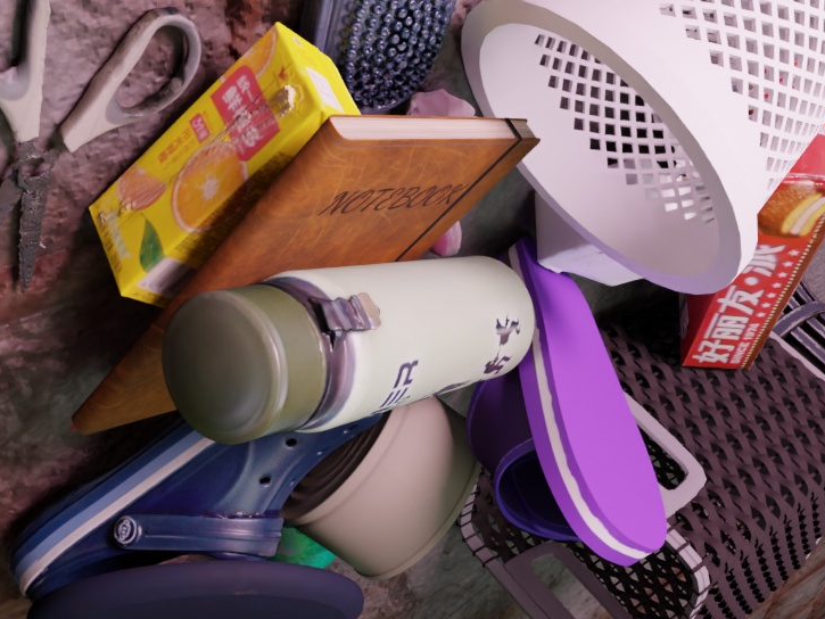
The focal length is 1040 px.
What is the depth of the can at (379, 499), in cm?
69.0
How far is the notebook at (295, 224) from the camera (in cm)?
55.0
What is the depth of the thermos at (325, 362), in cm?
52.9
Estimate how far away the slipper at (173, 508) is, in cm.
62.2
